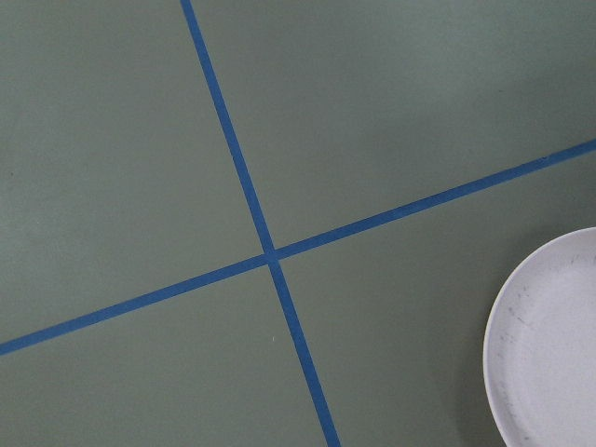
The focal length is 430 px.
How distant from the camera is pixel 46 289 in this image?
38.2 cm

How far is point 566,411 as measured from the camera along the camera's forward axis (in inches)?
13.41

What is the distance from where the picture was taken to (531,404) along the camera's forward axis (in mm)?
341

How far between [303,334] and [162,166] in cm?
20.1

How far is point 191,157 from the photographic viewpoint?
1.331ft

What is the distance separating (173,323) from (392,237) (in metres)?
0.203

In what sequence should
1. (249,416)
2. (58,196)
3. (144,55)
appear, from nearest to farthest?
(249,416), (58,196), (144,55)

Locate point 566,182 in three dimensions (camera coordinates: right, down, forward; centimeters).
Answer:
(24.0, -3.9, 38.7)

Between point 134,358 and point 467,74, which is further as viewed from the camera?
point 467,74

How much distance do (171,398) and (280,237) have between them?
16.1 centimetres

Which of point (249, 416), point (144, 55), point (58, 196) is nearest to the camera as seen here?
point (249, 416)

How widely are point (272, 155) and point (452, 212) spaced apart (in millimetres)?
171

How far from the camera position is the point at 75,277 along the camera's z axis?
1.257 ft

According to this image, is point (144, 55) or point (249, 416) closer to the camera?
point (249, 416)

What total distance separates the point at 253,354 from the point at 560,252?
0.264 metres

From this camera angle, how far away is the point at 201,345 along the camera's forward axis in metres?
0.365

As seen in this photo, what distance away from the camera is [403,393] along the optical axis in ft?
1.152

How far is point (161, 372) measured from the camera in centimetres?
36.1

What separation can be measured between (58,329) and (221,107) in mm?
247

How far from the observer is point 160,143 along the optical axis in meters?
0.410

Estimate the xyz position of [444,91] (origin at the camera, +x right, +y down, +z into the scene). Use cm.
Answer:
(13.9, -12.8, 41.2)

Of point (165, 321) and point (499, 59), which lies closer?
point (165, 321)

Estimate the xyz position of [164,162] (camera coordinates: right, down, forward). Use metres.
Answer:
(-0.125, -0.060, 0.406)
